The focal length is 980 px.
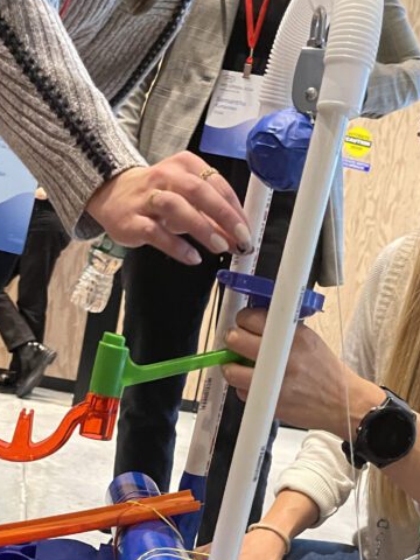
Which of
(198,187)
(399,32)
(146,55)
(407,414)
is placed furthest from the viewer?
(399,32)

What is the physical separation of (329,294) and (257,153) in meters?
3.68

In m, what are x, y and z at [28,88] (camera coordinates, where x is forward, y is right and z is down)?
(0.90, -0.16, -0.17)

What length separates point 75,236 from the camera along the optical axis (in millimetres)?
882

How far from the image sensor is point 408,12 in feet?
15.0

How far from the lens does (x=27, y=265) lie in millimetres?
3989

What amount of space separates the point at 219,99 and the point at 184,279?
32 centimetres

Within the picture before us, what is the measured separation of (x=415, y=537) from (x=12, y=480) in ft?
5.12

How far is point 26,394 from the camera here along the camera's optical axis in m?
3.90

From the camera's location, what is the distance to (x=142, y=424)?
5.80 ft

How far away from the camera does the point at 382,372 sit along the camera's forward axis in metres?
1.45

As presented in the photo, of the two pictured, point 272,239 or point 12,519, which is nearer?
point 272,239

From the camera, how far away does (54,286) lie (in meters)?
4.29

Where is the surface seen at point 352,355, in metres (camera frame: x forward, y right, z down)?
(1.55, 0.23, 0.12)

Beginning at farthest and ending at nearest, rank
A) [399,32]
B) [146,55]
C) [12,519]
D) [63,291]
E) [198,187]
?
[63,291]
[12,519]
[399,32]
[146,55]
[198,187]

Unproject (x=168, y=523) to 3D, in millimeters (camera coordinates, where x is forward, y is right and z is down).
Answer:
(833, -36, 211)

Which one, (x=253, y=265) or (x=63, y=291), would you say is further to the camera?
(x=63, y=291)

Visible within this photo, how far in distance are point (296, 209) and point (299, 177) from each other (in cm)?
8

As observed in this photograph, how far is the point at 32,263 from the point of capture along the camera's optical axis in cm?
398

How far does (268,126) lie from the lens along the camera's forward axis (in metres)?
0.85

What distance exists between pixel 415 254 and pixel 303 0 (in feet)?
2.03

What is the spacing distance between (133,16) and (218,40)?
483mm

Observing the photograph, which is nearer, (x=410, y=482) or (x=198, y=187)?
(x=198, y=187)
